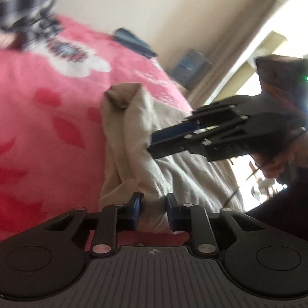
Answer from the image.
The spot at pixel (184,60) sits 63.9 inches from the camera.
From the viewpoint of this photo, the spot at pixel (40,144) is 6.4 inches away.
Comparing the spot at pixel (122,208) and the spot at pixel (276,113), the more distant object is the spot at pixel (276,113).
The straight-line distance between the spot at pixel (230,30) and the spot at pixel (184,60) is 26.0 inches.
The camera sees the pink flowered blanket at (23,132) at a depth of 6.0 inches.
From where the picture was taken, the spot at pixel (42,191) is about 5.4 inches away.
